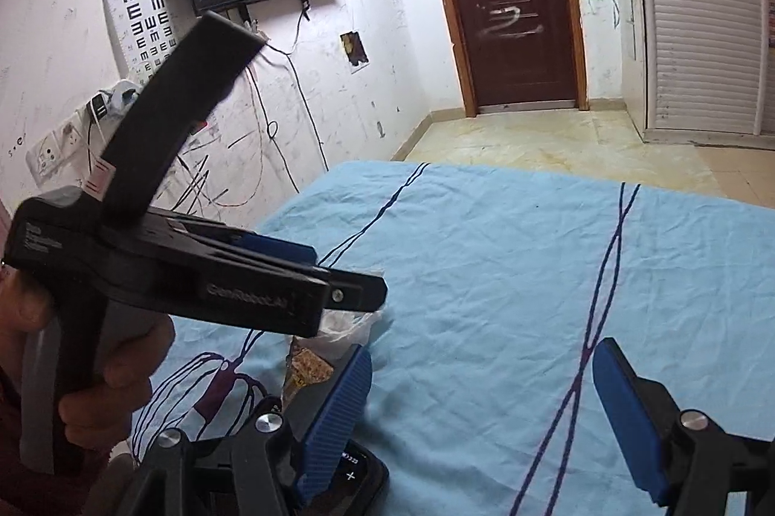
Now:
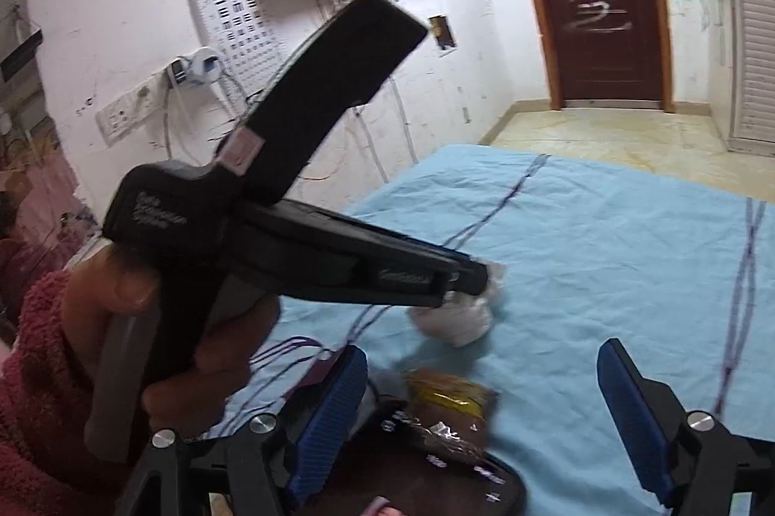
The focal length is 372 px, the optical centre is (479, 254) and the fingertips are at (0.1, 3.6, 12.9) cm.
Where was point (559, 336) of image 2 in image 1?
[420, 330]
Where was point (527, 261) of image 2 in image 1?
[396, 265]
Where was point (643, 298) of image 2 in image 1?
[501, 289]
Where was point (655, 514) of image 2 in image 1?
[511, 492]
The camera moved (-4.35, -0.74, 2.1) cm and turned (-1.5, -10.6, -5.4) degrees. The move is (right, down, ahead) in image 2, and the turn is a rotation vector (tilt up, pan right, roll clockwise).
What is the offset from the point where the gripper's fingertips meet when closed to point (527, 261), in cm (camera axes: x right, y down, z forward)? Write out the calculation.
In image 1: (396, 265)
Lens distortion: small
With the camera's turn undone = (396, 265) rotated by (1.5, 10.6, 5.4) degrees = (466, 251)
Disparity in x = 466 - 527 = -61 px
Pixels from centre = 466 - 479 = -13 px
Depth = (focal length * move right - pixels from centre * move ahead) / disparity = (372 * (-4.35) - (-13) * 2.1) / (-61) = (-1618.2 - (-27.3)) / (-61) = -1590.9 / (-61) = 26.1 cm
Right of the camera = (x - centre x) * depth / focal length = (527 - 479) * 26.1 / 372 = 3.4 cm
Down from the camera = (y - centre y) * depth / focal length = (261 - 254) * 26.1 / 372 = 0.5 cm
From the fingertips = (right, down, depth) - fingertips = (3.4, 0.5, 26.1) - (0.1, 3.6, 12.9) = (3.3, -3.1, 13.2) cm
Would closing now pinch that exact spot? no
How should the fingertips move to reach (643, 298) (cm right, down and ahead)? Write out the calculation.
In image 1: (501, 289)
Lens distortion: too large to triangulate
Estimated depth: about 20.6 cm
Right of the camera: about 9.8 cm
Down from the camera: about 2.6 cm
From the fingertips = (right, down, depth) - fingertips = (9.8, 2.6, 20.6) - (0.1, 3.6, 12.9) = (9.7, -1.0, 7.7) cm
Would closing now pinch that exact spot? no
